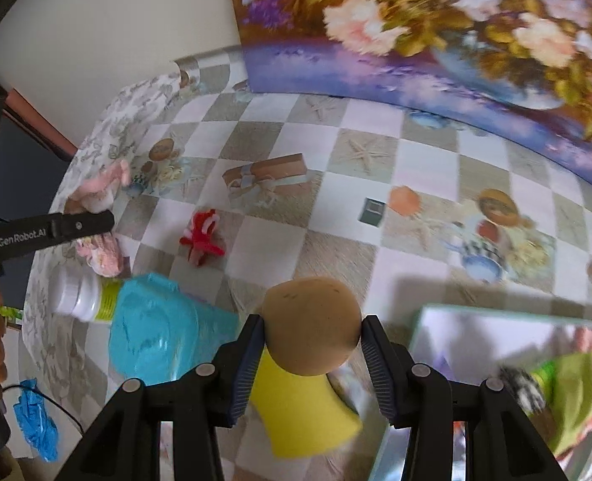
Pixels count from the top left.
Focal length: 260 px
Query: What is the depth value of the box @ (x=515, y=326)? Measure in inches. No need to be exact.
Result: 6 inches
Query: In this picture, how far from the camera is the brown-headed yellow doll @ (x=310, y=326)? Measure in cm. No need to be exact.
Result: 11 centimetres
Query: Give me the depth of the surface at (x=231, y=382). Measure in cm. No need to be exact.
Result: 7 centimetres
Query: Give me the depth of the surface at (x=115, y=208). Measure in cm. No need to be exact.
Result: 31 centimetres
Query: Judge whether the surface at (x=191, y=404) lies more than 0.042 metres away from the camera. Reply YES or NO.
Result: YES
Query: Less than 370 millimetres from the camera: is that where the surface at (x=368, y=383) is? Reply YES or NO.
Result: YES
